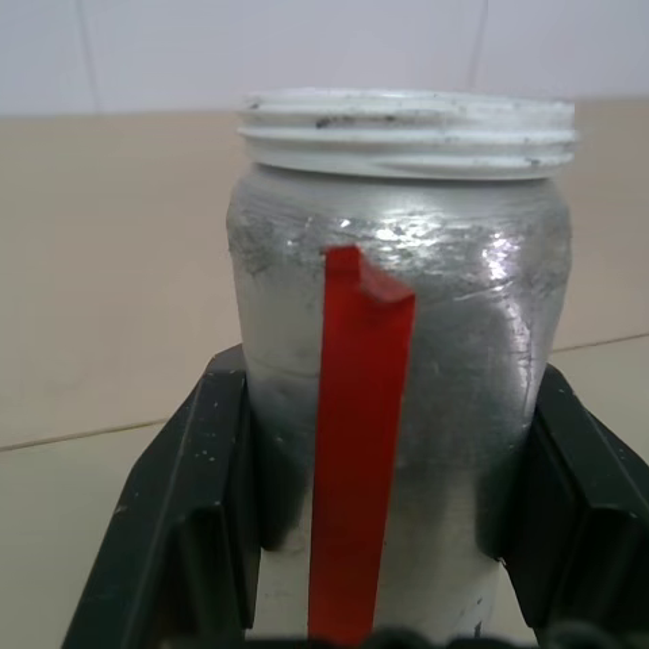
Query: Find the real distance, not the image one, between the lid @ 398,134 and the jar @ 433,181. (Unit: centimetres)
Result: 0.6 centimetres
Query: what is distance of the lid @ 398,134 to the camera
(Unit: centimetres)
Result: 5.5 centimetres
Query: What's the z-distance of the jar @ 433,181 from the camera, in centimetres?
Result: 5.8 centimetres
